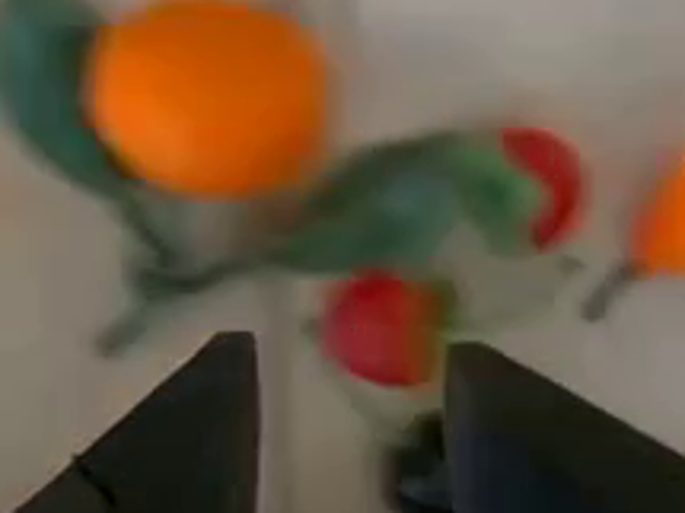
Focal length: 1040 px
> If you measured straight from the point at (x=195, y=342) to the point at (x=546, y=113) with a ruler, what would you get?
Approximately 89 mm.
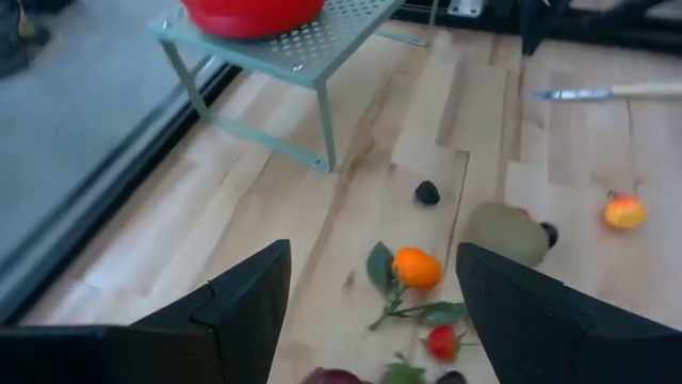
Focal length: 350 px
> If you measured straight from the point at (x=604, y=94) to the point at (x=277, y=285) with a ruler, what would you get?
Approximately 534 mm.
